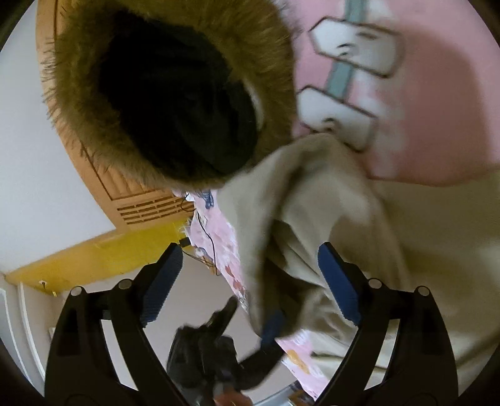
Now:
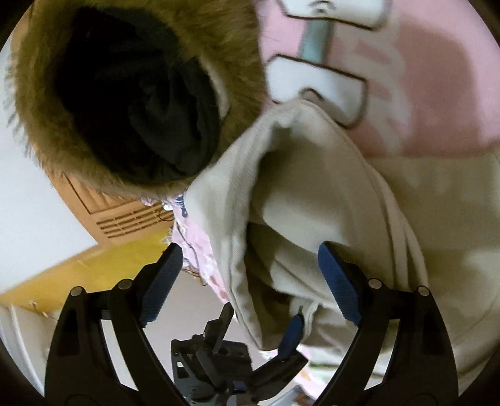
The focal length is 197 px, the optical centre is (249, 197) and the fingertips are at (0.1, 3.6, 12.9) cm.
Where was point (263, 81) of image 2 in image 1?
[295, 106]
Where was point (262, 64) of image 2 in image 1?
[294, 92]
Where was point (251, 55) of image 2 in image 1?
[286, 83]
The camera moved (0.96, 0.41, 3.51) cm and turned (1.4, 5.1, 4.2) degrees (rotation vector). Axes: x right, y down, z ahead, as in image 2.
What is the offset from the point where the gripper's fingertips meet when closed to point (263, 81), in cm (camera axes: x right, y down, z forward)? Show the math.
Same point in image 1: (295, 106)
Lens distortion: too large to triangulate
Depth by eye ≈ 12.3 cm
Right of the camera ≈ 1.1 cm
Down from the camera ≈ -8.3 cm
From the fingertips = (right, down, depth) - fingertips = (1.1, -8.3, 12.3) - (0.1, 3.6, 12.9) = (1.0, -11.9, -0.6) cm
Between the fingers? no
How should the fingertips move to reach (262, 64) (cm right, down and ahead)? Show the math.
Same point in image 1: (294, 92)
Lens distortion: too large to triangulate
Depth by eye ≈ 11.6 cm
Right of the camera ≈ 0.9 cm
Down from the camera ≈ -9.4 cm
From the fingertips = (right, down, depth) - fingertips = (0.9, -9.4, 11.6) - (0.1, 3.6, 12.9) = (0.8, -13.0, -1.3) cm
Between the fingers? no
